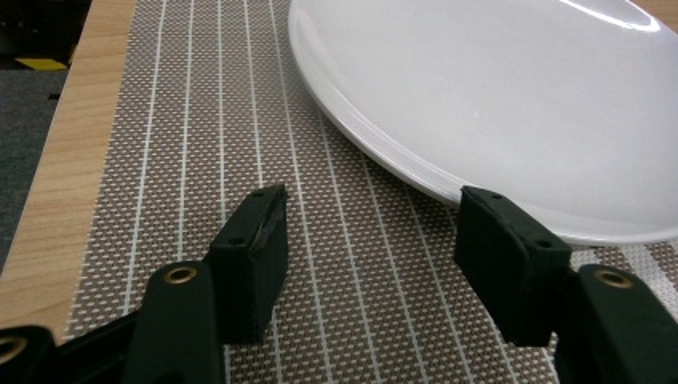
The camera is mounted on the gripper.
I'd like the distance from the camera to the white plate near column 518, row 103. (in cm) Number only.
=> 15.7
Which is closer to where the photo was taken from, pixel column 277, row 359 or pixel column 557, row 125?
=> pixel column 277, row 359
how far away is pixel column 299, row 343 from the camera in this shot
(in cm) Number only.
=> 9.5
how far away is the striped mat near column 240, row 120 from the white plate near column 518, row 103
(in cm) Number only.
=> 12.3
